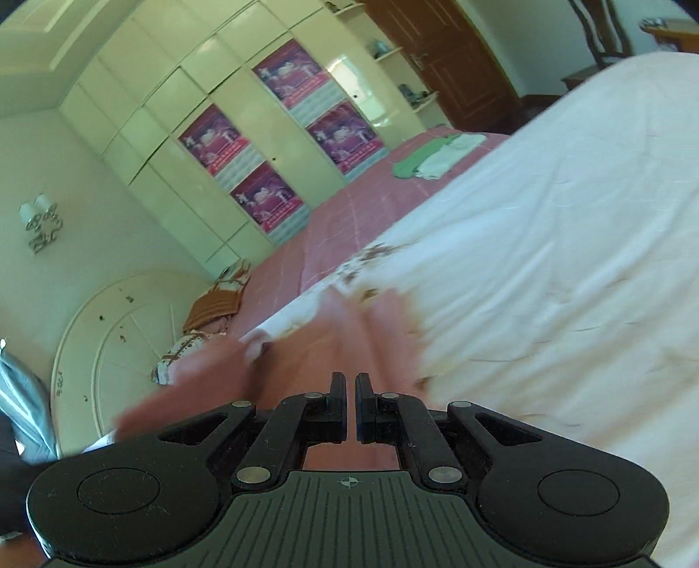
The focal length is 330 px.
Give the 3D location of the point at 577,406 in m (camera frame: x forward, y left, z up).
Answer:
(0.133, -0.117, -0.052)

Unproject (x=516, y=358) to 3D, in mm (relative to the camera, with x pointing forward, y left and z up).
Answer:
(181, -101, -33)

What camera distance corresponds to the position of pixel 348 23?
1.884 m

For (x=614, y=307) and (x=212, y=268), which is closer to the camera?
(x=614, y=307)

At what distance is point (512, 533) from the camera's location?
0.041 m

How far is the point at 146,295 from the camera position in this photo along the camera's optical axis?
1707 millimetres

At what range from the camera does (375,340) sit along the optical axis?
0.905ft

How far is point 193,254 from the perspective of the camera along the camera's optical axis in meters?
2.415

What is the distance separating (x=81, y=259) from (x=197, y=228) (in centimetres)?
103.5

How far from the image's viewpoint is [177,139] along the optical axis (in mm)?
1942

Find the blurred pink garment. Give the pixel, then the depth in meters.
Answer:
[349,332], 0.301 meters

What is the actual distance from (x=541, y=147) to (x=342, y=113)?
6.918 feet

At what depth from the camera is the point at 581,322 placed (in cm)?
16.1

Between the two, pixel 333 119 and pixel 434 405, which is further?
pixel 333 119

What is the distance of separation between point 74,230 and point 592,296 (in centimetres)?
226.0

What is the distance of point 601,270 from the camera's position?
169 mm

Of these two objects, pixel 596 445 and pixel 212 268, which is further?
pixel 212 268

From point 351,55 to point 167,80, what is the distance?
1.335 meters
